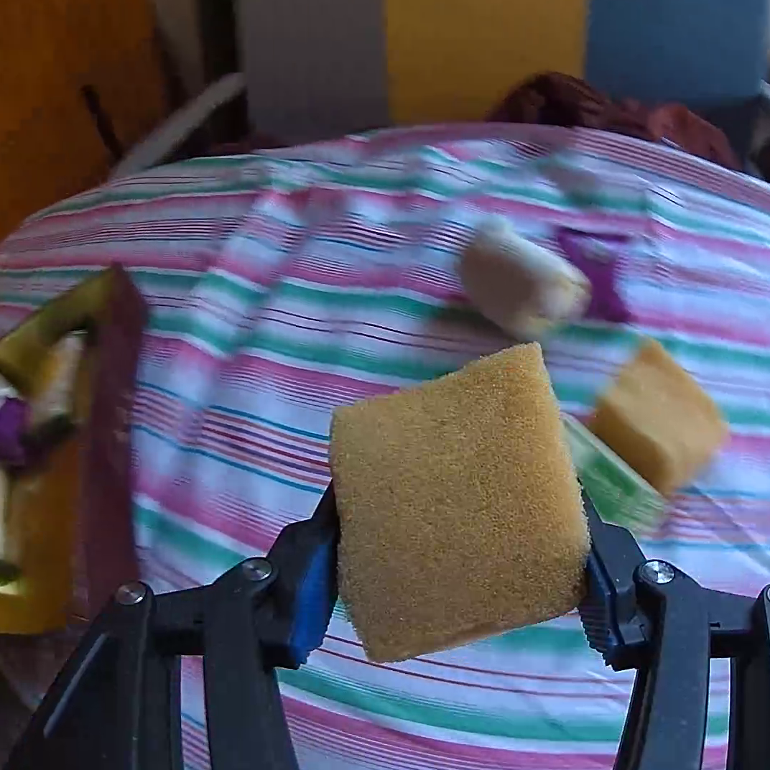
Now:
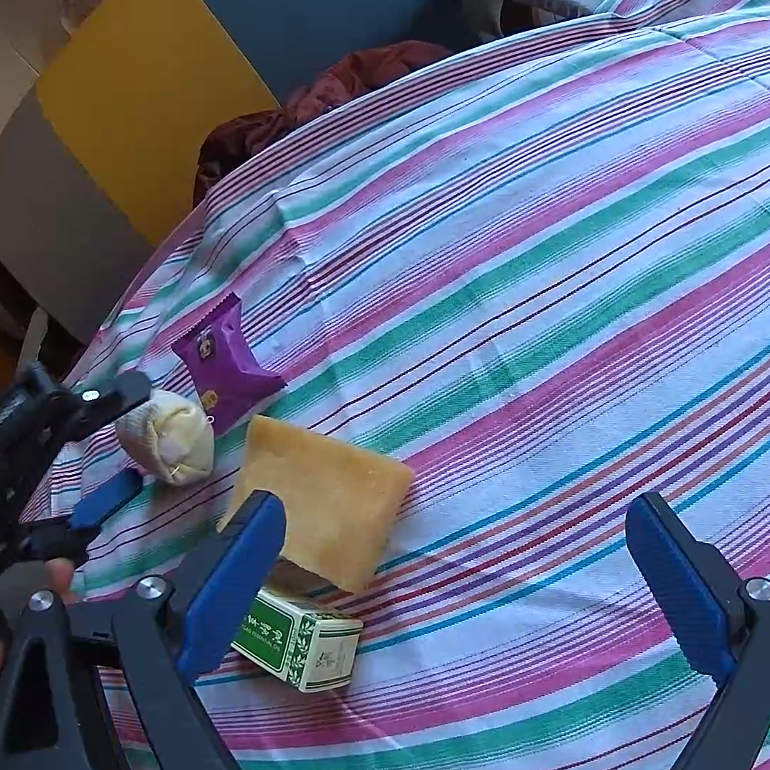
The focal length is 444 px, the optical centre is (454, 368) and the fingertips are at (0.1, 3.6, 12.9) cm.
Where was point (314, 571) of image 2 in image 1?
[673, 461]
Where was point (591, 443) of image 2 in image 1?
out of view
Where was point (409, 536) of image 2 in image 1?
[699, 478]
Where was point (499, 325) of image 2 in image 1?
out of view
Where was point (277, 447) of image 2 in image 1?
[662, 368]
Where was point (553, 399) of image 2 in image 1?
out of view
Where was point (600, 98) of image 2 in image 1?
out of view
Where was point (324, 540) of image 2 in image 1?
[684, 445]
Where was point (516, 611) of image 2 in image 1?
[743, 557]
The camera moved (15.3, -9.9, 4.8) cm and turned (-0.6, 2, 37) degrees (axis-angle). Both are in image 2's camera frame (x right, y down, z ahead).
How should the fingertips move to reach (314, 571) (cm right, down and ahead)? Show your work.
Match in image 1: (673, 461)
Lens distortion: too large to triangulate
Depth ≈ 14.3 cm
Right of the camera ≈ -5.1 cm
Down from the camera ≈ 7.3 cm
Offset = (right, down, depth) − fingertips = (-5.1, 7.3, 14.3) − (0.1, 3.6, 12.9) = (-5.2, 3.7, 1.4) cm
Is that point where the fingertips would close? no
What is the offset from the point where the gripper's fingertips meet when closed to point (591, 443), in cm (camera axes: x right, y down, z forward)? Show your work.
Match in image 1: out of view, so can't triangulate
Depth ≈ 15.7 cm
Right of the camera ≈ 5.1 cm
Down from the camera ≈ 2.8 cm
Offset = (right, down, depth) − fingertips = (5.1, 2.8, 15.7) − (0.1, 3.6, 12.9) = (5.0, -0.8, 2.8) cm
Is that point where the fingertips would close? no
